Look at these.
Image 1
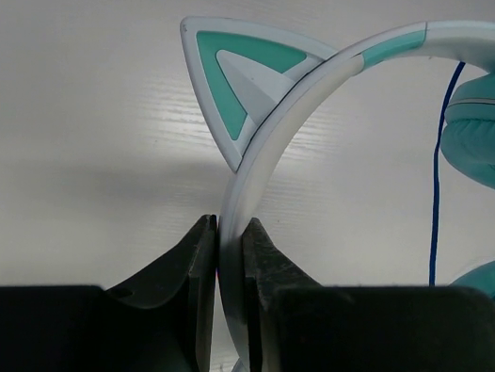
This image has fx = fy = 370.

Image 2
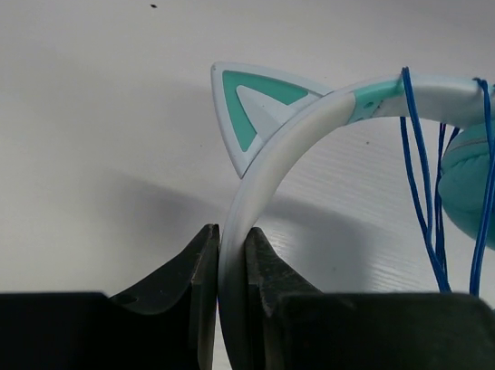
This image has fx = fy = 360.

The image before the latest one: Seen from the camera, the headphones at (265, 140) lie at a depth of 120 millimeters.
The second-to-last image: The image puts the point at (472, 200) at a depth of 416 millimeters.
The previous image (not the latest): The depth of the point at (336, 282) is 352 millimeters.
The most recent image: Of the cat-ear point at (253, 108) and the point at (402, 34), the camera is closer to the cat-ear point at (253, 108).
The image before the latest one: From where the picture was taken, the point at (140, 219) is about 288 millimeters away.
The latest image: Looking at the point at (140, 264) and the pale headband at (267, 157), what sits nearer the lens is the pale headband at (267, 157).
